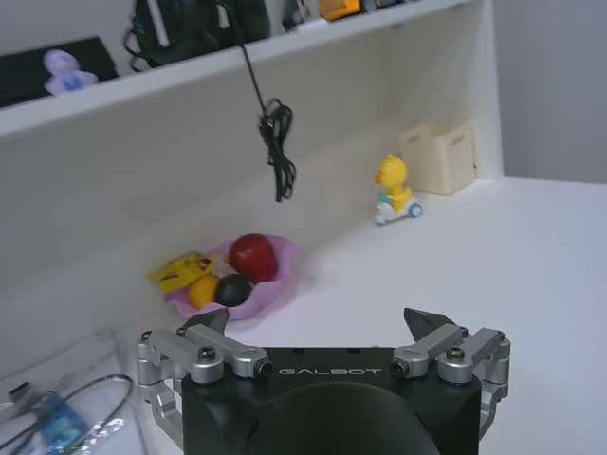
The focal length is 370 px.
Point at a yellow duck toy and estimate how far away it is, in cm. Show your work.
Location: (396, 204)
Edge pixels: (386, 157), (399, 217)
Size in pixels = sqrt((399 - 386)**2 + (217 - 157)**2) = 61 px
Real size ~ 11.4 cm
Depth = focal length * real size / size in pixels = 370 * 11.4 / 61 = 69.1 cm
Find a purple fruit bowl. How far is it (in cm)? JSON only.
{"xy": [266, 291], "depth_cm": 52.4}
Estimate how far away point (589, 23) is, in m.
0.667
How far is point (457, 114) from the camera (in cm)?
74.3
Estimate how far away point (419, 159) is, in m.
0.751
